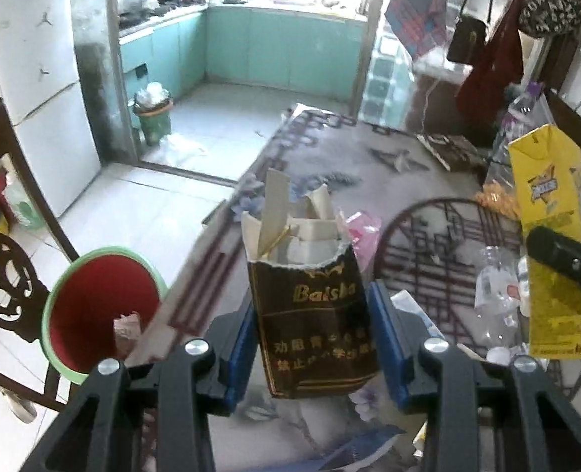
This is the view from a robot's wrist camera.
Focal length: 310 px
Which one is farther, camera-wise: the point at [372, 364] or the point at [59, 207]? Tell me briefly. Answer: the point at [59, 207]
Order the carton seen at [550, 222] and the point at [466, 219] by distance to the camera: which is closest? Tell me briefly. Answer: The carton seen at [550, 222], by the look of it.
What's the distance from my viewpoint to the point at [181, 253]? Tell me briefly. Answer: I'd say 1308 mm.
